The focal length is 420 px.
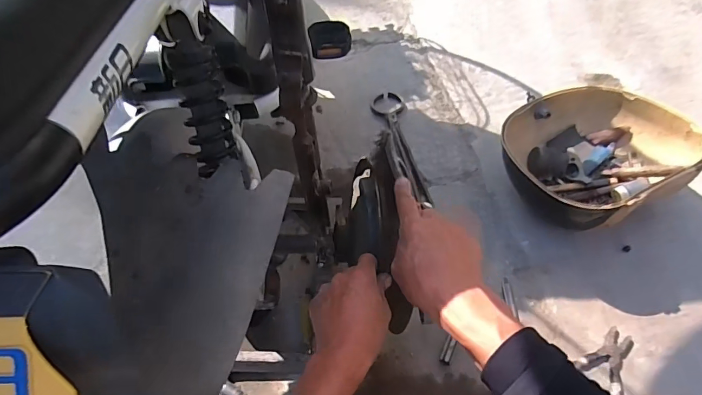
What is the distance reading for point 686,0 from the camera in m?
1.39

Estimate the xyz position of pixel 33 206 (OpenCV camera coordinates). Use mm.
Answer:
(-132, 4, 176)

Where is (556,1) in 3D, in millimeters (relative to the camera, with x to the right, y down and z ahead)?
(675, -643, 1381)

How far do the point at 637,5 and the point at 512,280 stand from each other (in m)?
1.15

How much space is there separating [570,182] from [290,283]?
2.199 feet

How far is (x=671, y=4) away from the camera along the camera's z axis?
1391 millimetres

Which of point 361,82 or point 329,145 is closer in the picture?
point 329,145

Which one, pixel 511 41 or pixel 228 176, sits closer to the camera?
pixel 228 176

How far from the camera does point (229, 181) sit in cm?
37.3

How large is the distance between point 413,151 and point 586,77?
0.59 m

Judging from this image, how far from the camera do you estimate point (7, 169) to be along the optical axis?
0.17 meters

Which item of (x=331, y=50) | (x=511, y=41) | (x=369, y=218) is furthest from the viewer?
(x=511, y=41)

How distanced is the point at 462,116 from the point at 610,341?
619 mm

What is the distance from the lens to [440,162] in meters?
1.04

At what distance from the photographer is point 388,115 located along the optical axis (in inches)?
43.58

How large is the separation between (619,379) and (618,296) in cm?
17.4

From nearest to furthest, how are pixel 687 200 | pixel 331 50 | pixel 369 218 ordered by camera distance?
pixel 369 218, pixel 331 50, pixel 687 200

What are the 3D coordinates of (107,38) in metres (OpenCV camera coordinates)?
(-0.131, -0.086, 0.228)

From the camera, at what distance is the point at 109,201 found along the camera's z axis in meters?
0.36

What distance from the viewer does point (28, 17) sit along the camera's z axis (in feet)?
0.58

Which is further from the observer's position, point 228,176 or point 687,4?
point 687,4

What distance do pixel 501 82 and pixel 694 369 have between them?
789 millimetres

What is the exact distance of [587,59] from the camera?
4.286 feet
